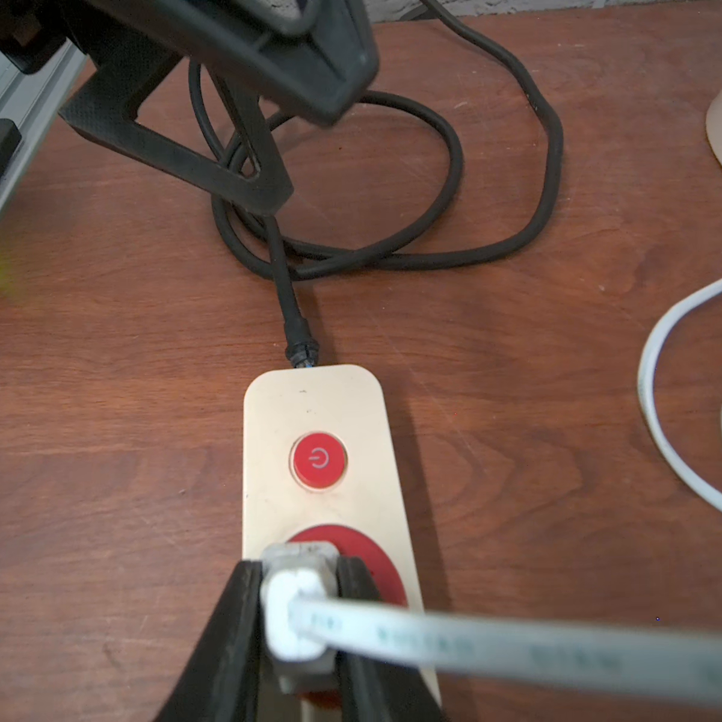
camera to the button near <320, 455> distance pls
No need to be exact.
12 cm

